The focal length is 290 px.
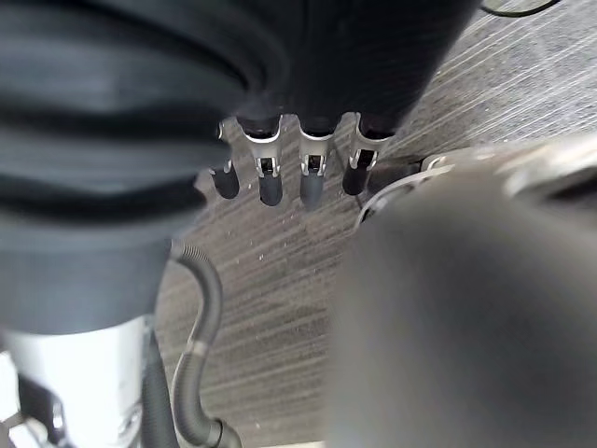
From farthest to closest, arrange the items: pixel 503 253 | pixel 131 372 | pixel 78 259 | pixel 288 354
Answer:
pixel 288 354, pixel 503 253, pixel 131 372, pixel 78 259

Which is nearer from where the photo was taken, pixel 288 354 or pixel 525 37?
pixel 525 37

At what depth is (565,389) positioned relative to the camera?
0.305 ft

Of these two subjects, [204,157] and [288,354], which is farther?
[288,354]

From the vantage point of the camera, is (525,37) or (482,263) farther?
(525,37)

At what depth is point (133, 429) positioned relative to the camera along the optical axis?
0.291ft

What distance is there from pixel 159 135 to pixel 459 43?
58.9 cm

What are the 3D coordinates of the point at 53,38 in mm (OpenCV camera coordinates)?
(-30, -26, 38)

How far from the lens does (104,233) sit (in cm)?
5.3

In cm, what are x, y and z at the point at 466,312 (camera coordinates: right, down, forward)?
(8.4, 3.3, 13.5)

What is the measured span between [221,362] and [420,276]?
0.829 meters

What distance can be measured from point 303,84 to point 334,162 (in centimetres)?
53.4

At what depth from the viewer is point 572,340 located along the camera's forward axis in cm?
10.0

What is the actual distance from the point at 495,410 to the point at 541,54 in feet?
1.871

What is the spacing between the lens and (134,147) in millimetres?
49

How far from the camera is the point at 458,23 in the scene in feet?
0.206

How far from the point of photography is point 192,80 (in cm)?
5.0

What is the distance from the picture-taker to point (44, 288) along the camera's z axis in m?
0.052

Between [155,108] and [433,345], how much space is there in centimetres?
14.6

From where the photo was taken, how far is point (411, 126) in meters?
0.525

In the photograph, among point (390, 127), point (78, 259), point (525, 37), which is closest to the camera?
point (78, 259)

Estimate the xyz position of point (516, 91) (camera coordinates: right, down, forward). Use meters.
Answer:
(0.367, -0.232, 0.463)

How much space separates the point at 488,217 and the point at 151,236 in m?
0.172
